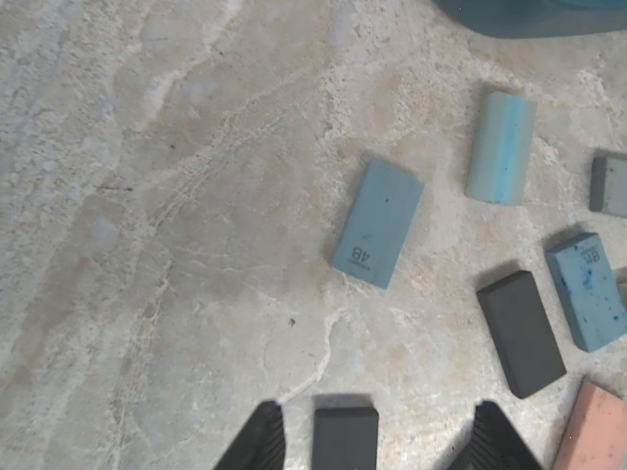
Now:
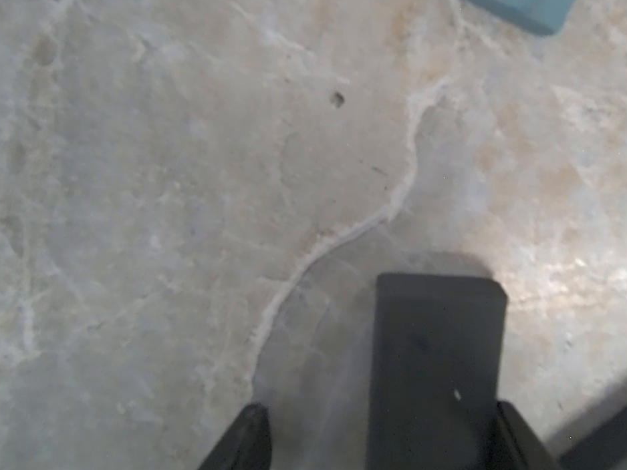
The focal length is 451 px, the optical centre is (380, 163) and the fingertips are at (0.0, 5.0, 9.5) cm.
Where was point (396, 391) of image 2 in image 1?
out of view
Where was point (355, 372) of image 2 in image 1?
[302, 469]
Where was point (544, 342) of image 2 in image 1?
[399, 439]
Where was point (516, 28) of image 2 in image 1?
[371, 284]
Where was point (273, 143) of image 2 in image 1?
[260, 346]
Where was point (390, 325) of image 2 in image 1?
[320, 436]
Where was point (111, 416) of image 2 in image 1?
out of view
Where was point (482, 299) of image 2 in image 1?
[366, 418]
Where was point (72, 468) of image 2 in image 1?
out of view
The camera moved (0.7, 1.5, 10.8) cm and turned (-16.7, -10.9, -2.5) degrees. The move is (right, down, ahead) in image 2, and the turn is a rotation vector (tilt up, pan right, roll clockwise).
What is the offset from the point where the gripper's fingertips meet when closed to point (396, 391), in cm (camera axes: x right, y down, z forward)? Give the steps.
Same point in image 1: out of view, so can't triangulate
Depth ≈ 8.5 cm
Right of the camera ≈ 0.3 cm
Down from the camera ≈ 4.0 cm
From the fingertips = (right, down, depth) - fingertips = (0.3, 4.0, 8.5) - (0.0, 5.0, 9.5) = (0.3, -1.0, -1.0) cm
If I closed now, would that point be between the fingertips? maybe
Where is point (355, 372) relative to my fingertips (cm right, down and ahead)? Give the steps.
Same point in image 1: (302, 469)
Lens distortion: small, but non-square pixels can throw off triangulation
Depth ≈ 9.5 cm
Right of the camera ≈ -0.5 cm
Down from the camera ≈ 4.1 cm
From the fingertips = (right, down, depth) - fingertips = (-0.5, 4.1, 9.5) - (0.0, 5.0, 9.5) = (-0.5, -0.9, 0.0) cm
If I closed now, would that point be between the fingertips? yes
